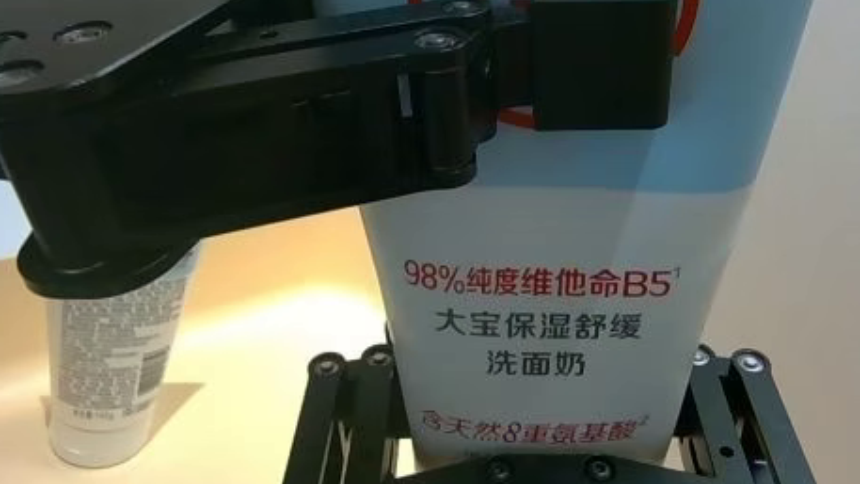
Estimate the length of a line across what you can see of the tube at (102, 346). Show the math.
Actual size ≈ 5.5 cm
Endpoints: (48, 332), (166, 364)
Size in the image = sqrt((166 - 48)^2 + (364 - 332)^2) = 122 px
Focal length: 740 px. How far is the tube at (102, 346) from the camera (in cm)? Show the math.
Depth = focal length * actual size / size in the image = 740 * 5.5 / 122 = 33.4 cm
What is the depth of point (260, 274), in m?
0.501
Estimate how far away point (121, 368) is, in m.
0.348
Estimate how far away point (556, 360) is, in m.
0.116
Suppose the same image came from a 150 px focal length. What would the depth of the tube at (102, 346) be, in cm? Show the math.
Depth = focal length * actual size / size in the image = 150 * 5.5 / 122 = 6.8 cm
